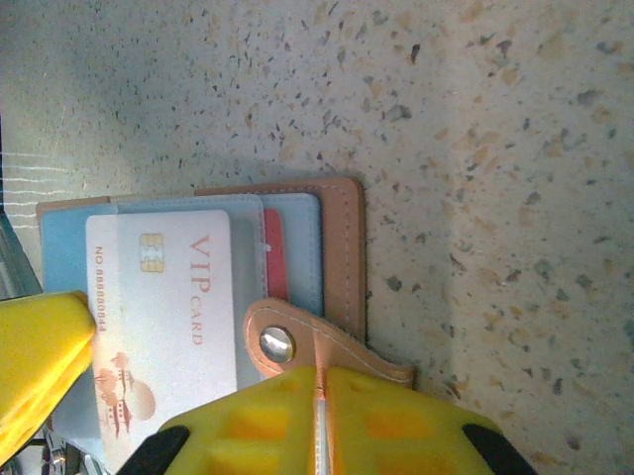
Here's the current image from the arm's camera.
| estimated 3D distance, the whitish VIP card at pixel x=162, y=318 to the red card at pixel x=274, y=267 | 0.040 m |
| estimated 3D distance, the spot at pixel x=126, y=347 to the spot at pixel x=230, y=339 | 0.039 m |
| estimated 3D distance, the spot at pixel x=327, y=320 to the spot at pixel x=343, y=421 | 0.034 m |
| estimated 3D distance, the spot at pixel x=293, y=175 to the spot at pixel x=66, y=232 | 0.093 m |
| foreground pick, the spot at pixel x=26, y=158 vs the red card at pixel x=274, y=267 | the red card at pixel x=274, y=267 |
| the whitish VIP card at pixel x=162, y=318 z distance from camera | 0.114 m |
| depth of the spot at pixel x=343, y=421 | 0.064 m |
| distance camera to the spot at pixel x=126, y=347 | 0.121 m |
